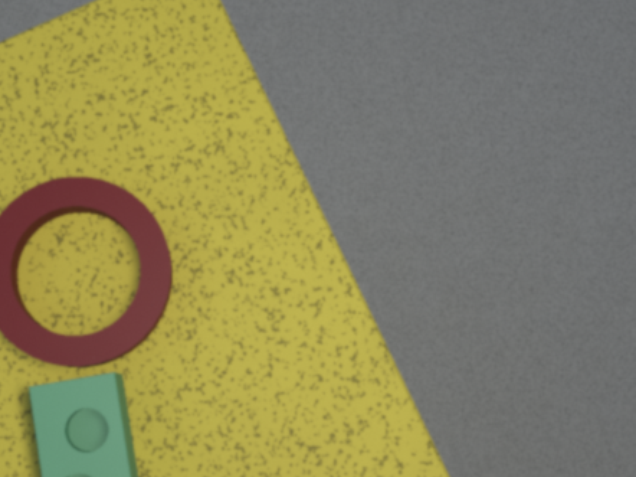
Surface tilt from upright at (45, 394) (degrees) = 90
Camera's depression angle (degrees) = 80
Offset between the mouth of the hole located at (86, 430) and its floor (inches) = 0.5
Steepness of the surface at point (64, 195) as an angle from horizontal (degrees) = 0
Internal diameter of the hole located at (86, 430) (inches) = 0.9
